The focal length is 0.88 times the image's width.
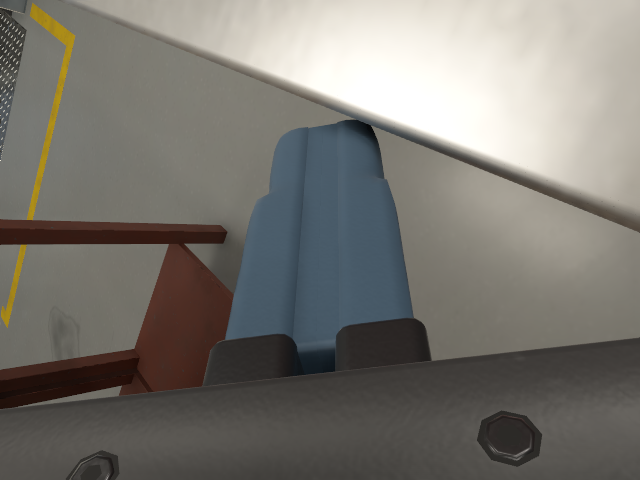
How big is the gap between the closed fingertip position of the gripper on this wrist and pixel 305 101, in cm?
131.6

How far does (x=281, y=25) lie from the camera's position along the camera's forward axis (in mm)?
115

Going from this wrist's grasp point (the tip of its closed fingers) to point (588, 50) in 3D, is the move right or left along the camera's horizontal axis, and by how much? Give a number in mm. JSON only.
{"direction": "right", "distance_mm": 33}

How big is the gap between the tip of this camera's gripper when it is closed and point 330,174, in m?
0.023

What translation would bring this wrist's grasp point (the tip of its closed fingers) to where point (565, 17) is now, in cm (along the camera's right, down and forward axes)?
(3.1, -1.4, -4.3)

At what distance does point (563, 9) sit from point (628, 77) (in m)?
0.013

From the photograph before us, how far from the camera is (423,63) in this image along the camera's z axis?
9.2cm

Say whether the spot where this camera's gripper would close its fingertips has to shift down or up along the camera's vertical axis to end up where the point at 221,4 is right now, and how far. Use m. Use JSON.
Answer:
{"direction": "up", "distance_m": 0.037}

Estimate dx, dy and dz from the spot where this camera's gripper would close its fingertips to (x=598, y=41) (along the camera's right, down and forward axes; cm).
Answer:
(3.4, -0.9, -4.6)

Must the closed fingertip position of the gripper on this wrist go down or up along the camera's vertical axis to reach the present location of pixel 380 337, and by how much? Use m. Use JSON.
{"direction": "down", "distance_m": 0.028}

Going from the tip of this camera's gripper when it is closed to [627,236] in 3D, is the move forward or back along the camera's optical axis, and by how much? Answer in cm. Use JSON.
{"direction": "forward", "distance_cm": 79.1}

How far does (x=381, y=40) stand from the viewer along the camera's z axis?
9.8 centimetres

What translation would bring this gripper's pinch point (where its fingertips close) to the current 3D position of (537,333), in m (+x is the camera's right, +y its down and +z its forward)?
(0.386, 0.184, 0.888)

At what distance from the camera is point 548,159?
7.9 centimetres

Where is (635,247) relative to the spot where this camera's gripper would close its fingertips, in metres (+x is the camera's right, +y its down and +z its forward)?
(0.502, 0.029, 0.783)

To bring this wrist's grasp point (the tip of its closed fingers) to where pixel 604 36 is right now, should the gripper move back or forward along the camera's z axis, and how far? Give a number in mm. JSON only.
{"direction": "back", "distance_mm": 46}

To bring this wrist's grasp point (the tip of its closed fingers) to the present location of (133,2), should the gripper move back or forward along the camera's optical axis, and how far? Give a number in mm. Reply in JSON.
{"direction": "forward", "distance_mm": 34}

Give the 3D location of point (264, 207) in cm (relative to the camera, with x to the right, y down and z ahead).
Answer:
(-0.9, -0.5, 9.2)
